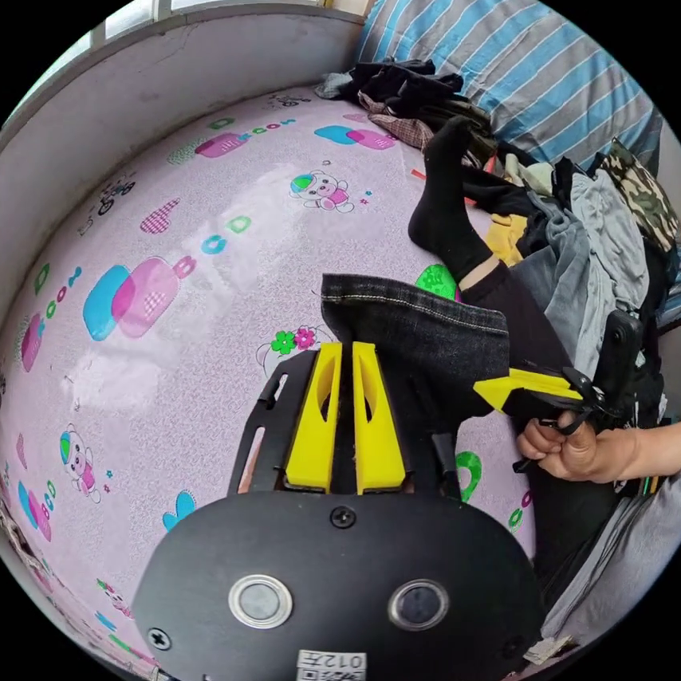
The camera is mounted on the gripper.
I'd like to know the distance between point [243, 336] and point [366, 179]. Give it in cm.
36 centimeters
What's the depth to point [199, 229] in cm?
28 centimeters
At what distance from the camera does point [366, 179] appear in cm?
36 centimeters
